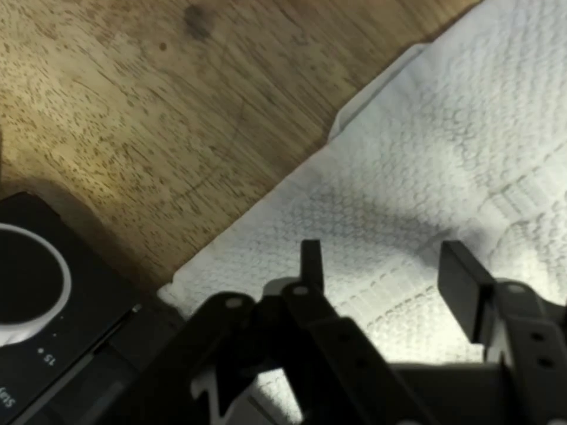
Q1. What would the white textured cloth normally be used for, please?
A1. It is normally used for drying or wiping things.

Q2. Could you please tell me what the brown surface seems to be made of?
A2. It seems to be made of wood.

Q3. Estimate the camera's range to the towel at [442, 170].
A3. 6.8 inches.

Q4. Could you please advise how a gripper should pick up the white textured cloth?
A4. Gently pinch a fold or an edge of the cloth and lift it slowly.

